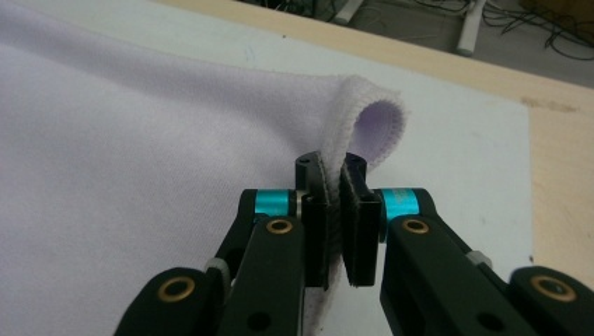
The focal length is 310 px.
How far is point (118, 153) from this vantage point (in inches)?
6.22

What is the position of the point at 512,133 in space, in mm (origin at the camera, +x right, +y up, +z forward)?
(142, 22, 199)

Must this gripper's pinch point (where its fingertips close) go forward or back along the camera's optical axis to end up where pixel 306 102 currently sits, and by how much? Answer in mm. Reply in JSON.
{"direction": "forward", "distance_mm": 31}

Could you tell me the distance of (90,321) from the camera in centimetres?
12.5

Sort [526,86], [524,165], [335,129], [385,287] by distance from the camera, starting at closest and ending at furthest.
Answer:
[385,287] < [335,129] < [524,165] < [526,86]

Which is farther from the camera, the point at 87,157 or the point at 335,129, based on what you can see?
the point at 87,157

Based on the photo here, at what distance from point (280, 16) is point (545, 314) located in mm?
323

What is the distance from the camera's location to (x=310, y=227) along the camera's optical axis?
0.078 meters

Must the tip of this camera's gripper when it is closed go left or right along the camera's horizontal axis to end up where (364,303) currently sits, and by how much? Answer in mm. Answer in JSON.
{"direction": "right", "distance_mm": 21}

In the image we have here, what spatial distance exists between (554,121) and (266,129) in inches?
9.17

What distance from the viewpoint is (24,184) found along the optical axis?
147mm

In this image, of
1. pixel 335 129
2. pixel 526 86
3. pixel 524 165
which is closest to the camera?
pixel 335 129

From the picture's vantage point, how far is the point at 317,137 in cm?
13.4

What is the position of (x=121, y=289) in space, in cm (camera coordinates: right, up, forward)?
(-7.7, -5.4, 13.3)

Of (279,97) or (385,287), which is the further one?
(279,97)

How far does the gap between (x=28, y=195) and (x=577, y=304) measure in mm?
196

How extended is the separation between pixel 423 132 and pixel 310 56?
10.8 cm

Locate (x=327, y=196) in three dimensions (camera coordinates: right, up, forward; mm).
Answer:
(8, -8, 80)

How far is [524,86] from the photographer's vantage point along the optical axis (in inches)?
10.38

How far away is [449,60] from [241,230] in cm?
28.1

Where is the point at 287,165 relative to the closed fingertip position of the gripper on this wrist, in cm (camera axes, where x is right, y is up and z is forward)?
(-1.3, 0.7, 3.3)

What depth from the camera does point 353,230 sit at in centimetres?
7.8

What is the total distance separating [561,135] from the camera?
0.228 metres

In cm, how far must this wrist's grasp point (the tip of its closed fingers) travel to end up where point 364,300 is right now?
6.0

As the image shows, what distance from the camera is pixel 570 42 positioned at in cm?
147.7

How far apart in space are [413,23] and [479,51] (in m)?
0.355

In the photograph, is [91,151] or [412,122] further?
[412,122]
